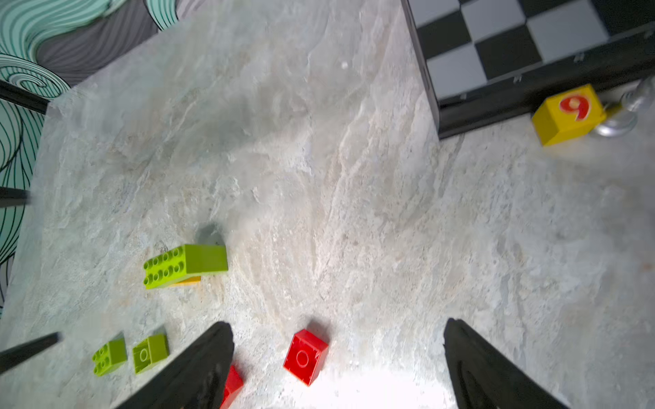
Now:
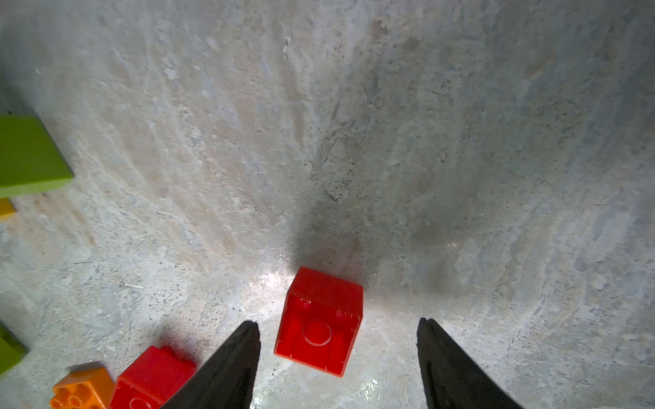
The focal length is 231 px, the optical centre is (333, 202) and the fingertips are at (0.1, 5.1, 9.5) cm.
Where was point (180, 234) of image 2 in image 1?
[258, 303]
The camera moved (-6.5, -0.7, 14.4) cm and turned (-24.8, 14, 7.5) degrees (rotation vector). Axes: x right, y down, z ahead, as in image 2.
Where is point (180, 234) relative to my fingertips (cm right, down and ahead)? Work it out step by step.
Same point in image 1: (258, 303)
Lens distortion: small, but non-square pixels can throw off triangulation
Depth by eye ≈ 11.7 cm
Right of the camera = (x - centre x) · depth / focal length = (180 - 333) · 11.7 / 231 = -7.7 cm
Down from the camera = (y - centre y) · depth / focal length = (234 - 202) · 11.7 / 231 = 1.6 cm
From the fingertips = (right, down, depth) - fingertips = (-7.7, 1.6, 11.7) - (0.1, 5.1, 9.5) = (-7.8, -3.5, 2.2) cm
Between the fingers? no
